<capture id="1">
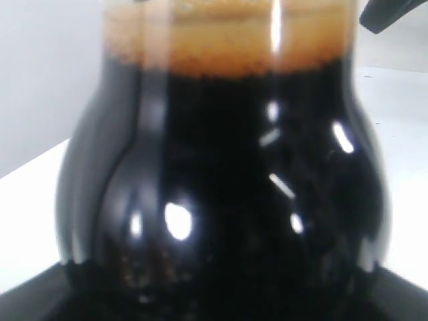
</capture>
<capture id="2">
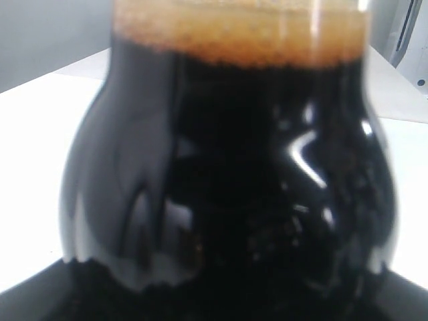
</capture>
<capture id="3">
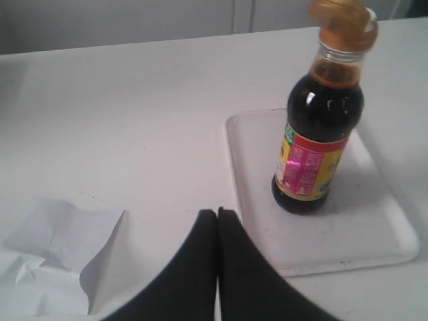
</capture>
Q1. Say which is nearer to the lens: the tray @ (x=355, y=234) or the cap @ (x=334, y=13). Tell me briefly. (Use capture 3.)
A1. That would be the cap.

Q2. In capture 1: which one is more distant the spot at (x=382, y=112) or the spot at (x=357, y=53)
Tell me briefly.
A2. The spot at (x=357, y=53), it's more distant.

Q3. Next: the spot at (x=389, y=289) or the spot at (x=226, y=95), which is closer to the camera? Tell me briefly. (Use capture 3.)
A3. Looks like the spot at (x=389, y=289).

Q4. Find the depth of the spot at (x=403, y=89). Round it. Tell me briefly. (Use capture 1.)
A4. The depth is 53 cm.

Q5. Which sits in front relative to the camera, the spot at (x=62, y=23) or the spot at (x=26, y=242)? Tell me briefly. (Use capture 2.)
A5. the spot at (x=26, y=242)

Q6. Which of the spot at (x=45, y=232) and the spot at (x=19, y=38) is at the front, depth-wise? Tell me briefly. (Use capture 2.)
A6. The spot at (x=45, y=232) is nearer.

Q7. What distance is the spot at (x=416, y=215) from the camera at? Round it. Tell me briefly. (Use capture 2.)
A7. Looks like 31 cm.

